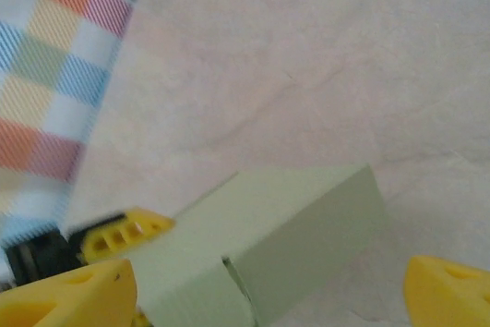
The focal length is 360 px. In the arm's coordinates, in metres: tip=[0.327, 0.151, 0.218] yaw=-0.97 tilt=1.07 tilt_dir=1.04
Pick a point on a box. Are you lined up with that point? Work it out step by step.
Box: at (276, 240)
Spot straight below the gripper: (460, 299)
Offset right in the image ≈ -0.044 m
Offset up in the image ≈ 0.024 m
Image right, in the arm's axes = (cos(yaw), sin(yaw)) = (cos(-0.97), sin(-0.97)) = (0.565, -0.825)
Image up, in the arm's axes = (-sin(yaw), cos(yaw)) = (0.825, 0.565)
Move = offset right · image right + offset up · image up = -0.044 · (0.565, -0.825) + 0.024 · (0.825, 0.565) = (-0.005, 0.050) m
New position = tip + move = (0.327, 0.151) + (-0.005, 0.050) = (0.322, 0.201) m
Distance to move = √((-0.005)² + 0.050²) = 0.050 m
Lined up (within 0.02 m)? 0.050 ≥ 0.02, so no
